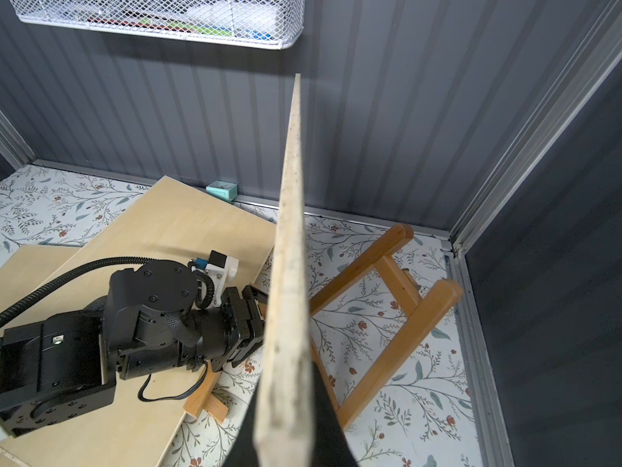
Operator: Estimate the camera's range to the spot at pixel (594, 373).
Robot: 31 cm
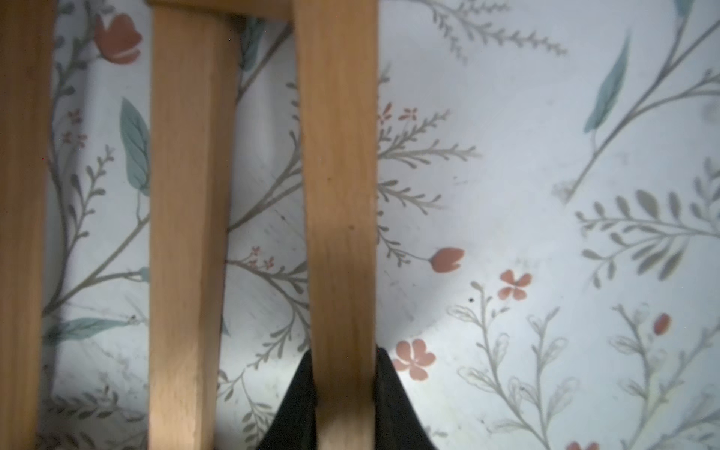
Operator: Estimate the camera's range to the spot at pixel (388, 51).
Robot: 8 cm
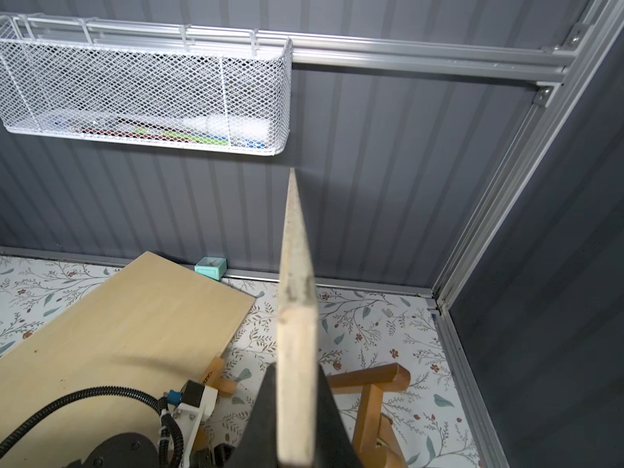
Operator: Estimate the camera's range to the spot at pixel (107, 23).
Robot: 34 cm
